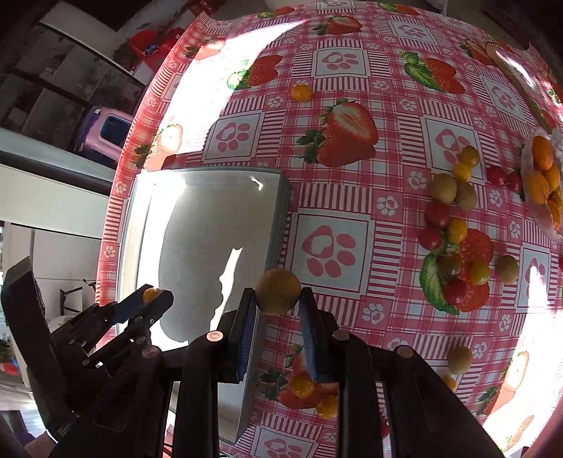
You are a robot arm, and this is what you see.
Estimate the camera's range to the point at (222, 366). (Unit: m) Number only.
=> 0.066
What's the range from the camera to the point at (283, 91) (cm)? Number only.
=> 22.2
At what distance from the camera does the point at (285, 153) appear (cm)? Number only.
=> 21.1
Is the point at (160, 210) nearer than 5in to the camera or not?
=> nope
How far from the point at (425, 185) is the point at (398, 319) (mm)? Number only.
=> 122
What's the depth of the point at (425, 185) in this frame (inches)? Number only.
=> 6.3
